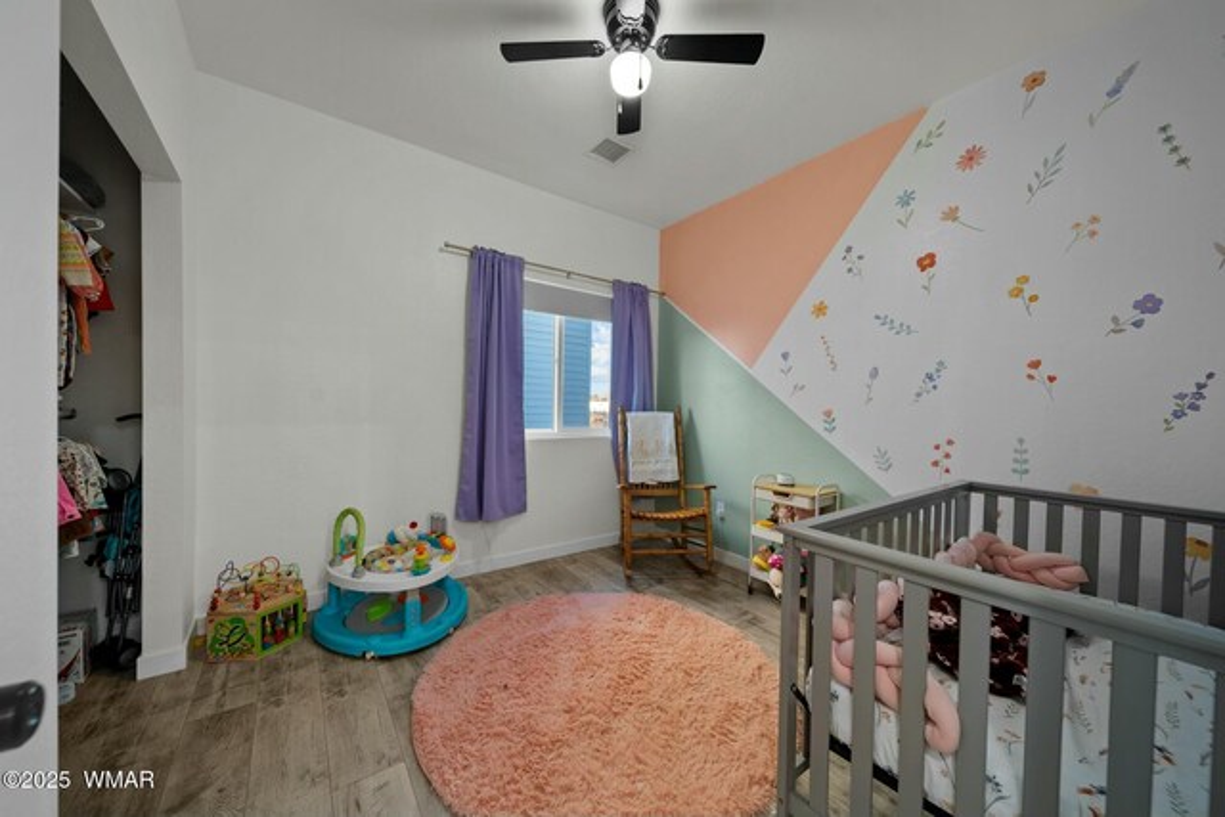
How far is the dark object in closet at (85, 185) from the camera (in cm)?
164.8
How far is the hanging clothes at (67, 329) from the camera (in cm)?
135.0
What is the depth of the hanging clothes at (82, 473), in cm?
151.5
